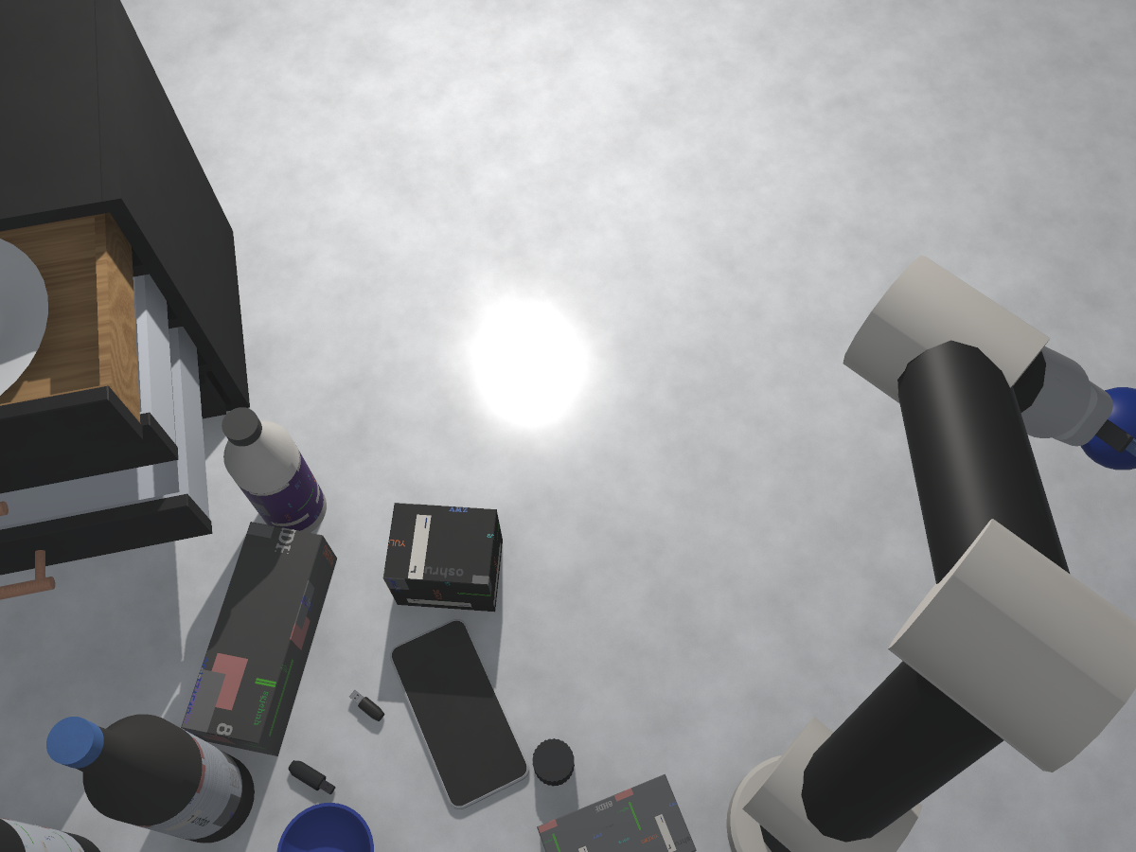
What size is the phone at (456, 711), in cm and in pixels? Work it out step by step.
Physical size ≈ 15.7 cm
Endpoints: (422, 634), (493, 793)
Size in the image = √((493 - 422)² + (793 - 634)²) = 174 px
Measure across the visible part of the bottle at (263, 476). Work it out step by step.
Physical size ≈ 6.0 cm
Endpoints: (242, 492), (298, 451)
Size in the image = √((298 - 242)² + (492 - 451)²) = 69 px
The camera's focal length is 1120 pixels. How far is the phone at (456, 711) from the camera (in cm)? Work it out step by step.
Distance from the camera = focal length · physical size / size in the image = 1120 · 15.7 / 174 = 101.1 cm
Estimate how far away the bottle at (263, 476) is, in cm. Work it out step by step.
Distance from the camera = focal length · physical size / size in the image = 1120 · 6.0 / 69 = 97.4 cm
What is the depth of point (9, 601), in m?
1.067
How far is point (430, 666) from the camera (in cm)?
102.7
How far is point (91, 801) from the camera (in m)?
0.806
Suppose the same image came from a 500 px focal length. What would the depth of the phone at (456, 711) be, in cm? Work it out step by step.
Distance from the camera = focal length · physical size / size in the image = 500 · 15.7 / 174 = 45.1 cm
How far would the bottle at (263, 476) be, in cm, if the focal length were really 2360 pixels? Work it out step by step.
Distance from the camera = focal length · physical size / size in the image = 2360 · 6.0 / 69 = 205.2 cm
